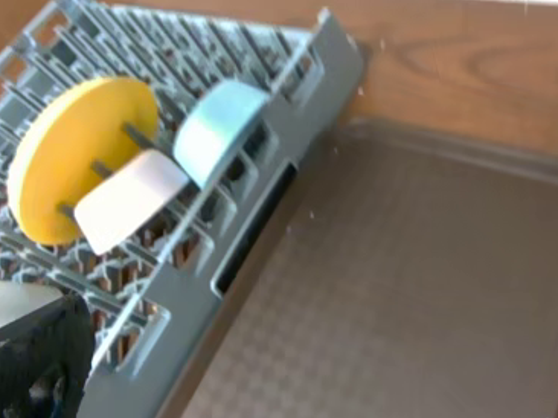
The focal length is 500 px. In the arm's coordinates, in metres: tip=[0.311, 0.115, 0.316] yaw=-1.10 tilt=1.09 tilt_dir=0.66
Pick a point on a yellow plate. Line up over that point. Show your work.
Yellow plate: pixel (75, 136)
Going straight down, the gripper lands: below the image
Error right in the image ≈ -0.304 m
Error up in the image ≈ 0.251 m
Image right, in the arm's axes = (cos(yaw), sin(yaw)) = (cos(-1.10), sin(-1.10)) = (0.454, -0.891)
Image up, in the arm's axes = (-sin(yaw), cos(yaw)) = (0.891, 0.454)
Move = error right × image right + error up × image up = -0.304 × (0.454, -0.891) + 0.251 × (0.891, 0.454) = (0.086, 0.385) m
Goal = tip + move = (0.311, 0.115) + (0.086, 0.385) = (0.397, 0.500) m
Distance to move = √(0.086² + 0.385²) = 0.394 m
Lined up before the move (within 0.02 m)? 0.394 ≥ 0.02, so no
